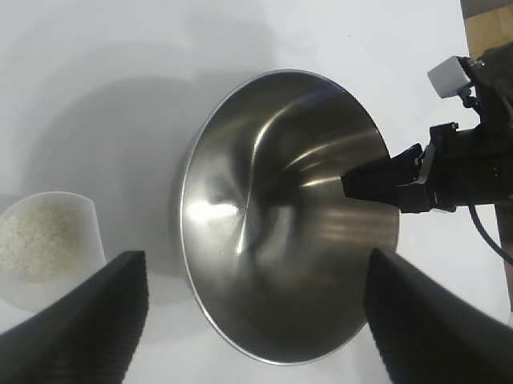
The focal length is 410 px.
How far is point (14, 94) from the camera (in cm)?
31.6
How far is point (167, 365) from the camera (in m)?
0.375
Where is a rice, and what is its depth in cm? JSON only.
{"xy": [40, 231], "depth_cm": 31.9}
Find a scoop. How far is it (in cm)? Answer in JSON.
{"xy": [33, 284], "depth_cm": 31.7}
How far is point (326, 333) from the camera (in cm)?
32.2
